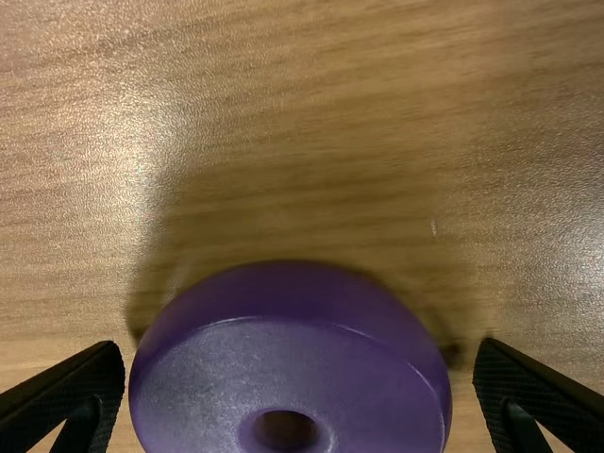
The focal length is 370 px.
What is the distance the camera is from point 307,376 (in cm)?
7.4

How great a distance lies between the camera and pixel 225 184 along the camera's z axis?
0.264ft

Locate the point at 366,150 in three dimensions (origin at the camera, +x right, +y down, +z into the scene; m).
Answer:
(0.014, -0.016, 0.075)

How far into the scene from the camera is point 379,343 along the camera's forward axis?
7.1cm

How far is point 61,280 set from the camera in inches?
3.78

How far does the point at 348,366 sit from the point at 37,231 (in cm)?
8.1

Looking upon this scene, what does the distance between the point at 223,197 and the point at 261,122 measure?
0.019 meters

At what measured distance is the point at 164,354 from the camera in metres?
0.075

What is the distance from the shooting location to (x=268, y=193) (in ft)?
0.265

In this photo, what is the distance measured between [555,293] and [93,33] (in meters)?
0.115

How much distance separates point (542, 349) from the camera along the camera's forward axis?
9.4 centimetres

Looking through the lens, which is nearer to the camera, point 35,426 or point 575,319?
point 35,426

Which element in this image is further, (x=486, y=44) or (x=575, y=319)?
(x=575, y=319)

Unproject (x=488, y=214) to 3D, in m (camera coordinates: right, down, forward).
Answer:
(0.042, -0.003, 0.079)

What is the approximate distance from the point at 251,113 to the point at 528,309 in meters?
0.080

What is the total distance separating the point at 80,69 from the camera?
0.236 feet

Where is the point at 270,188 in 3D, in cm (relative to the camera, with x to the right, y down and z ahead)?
(-0.6, -0.9, 8.0)

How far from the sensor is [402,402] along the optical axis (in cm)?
7.6

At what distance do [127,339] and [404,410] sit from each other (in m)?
0.076
